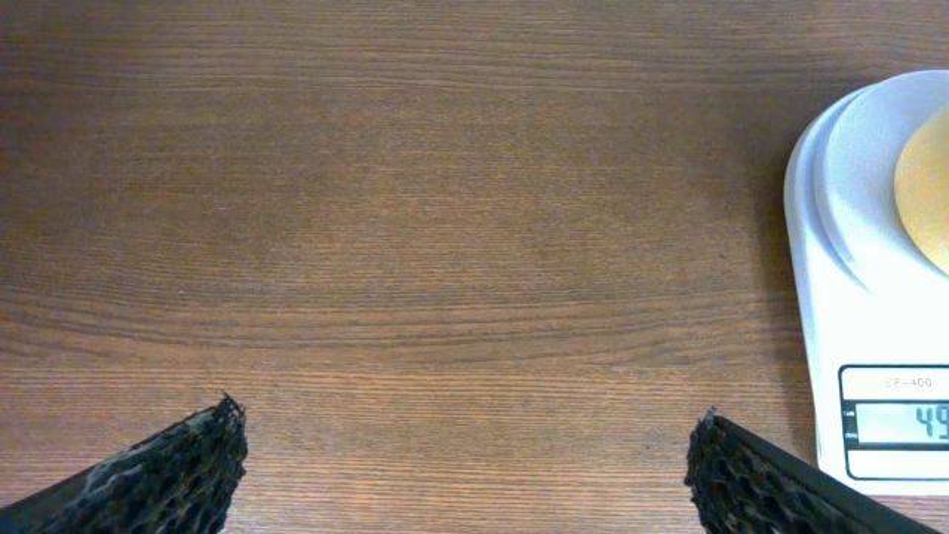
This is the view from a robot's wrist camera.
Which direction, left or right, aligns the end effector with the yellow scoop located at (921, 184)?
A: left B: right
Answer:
B
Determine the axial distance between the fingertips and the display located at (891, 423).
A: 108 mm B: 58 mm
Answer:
A
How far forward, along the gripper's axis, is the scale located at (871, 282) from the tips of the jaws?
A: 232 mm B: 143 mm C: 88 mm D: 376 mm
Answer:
B
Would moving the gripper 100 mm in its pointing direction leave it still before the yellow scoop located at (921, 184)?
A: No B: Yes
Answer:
B
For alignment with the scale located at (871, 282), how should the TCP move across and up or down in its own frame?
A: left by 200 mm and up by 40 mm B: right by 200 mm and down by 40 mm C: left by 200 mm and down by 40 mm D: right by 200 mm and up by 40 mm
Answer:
B
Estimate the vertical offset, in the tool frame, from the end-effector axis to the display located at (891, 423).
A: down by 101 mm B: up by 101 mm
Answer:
A
